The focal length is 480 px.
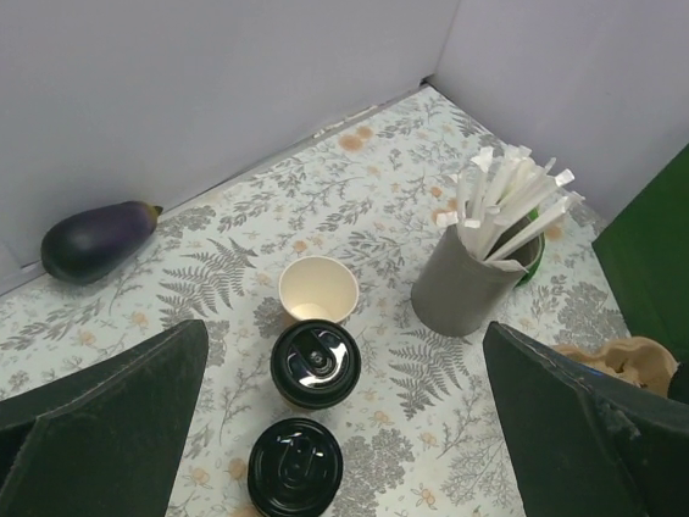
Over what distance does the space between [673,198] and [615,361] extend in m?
0.23

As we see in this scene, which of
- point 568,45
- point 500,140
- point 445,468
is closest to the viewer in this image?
point 445,468

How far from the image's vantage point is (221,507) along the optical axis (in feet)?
1.51

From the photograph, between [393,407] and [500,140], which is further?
[500,140]

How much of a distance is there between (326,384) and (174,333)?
333 mm

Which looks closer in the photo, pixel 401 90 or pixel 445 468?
pixel 445 468

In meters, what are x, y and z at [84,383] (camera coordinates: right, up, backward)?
(-0.051, -0.024, -0.093)

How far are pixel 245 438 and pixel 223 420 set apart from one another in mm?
31

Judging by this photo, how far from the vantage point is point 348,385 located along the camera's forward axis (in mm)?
460

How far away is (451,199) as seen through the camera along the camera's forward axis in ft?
2.53

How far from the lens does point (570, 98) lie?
79.7cm

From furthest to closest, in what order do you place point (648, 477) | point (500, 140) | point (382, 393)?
1. point (500, 140)
2. point (382, 393)
3. point (648, 477)

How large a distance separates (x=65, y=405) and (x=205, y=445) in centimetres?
45.4

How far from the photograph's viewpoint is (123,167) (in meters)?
0.57

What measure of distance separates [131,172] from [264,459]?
373 mm

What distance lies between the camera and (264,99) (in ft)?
2.19

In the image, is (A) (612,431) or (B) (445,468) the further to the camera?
(B) (445,468)

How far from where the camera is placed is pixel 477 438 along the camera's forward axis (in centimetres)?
54.7

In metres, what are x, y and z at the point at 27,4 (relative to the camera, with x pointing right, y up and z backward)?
(-0.258, 0.207, -0.395)

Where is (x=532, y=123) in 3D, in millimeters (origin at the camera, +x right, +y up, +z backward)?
(340, 244, -867)

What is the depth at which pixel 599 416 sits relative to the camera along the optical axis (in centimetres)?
8.1

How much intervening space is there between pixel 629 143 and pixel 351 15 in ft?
1.58

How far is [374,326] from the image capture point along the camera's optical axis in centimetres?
61.0
